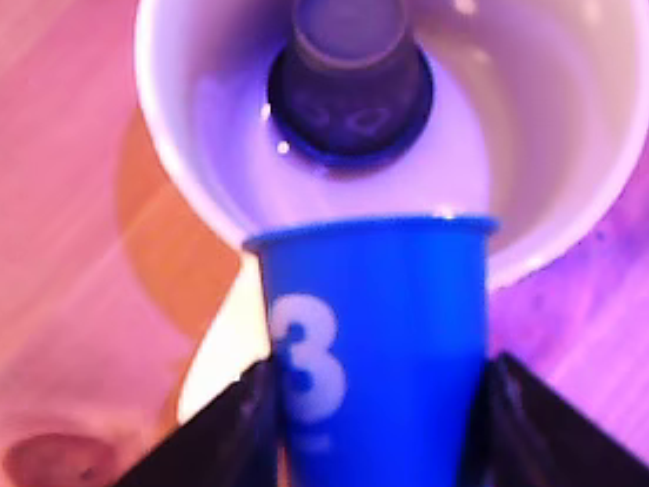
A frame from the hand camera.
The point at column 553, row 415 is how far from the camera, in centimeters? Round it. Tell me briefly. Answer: The depth of the point at column 553, row 415 is 11 centimeters.
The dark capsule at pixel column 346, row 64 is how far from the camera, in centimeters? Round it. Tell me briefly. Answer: The depth of the dark capsule at pixel column 346, row 64 is 19 centimeters.
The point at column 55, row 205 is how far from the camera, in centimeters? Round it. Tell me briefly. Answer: The depth of the point at column 55, row 205 is 23 centimeters.
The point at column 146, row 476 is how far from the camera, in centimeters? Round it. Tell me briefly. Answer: The depth of the point at column 146, row 476 is 10 centimeters.
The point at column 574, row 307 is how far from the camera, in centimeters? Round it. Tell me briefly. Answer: The depth of the point at column 574, row 307 is 23 centimeters.
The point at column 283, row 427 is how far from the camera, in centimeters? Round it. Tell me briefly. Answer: The depth of the point at column 283, row 427 is 13 centimeters.
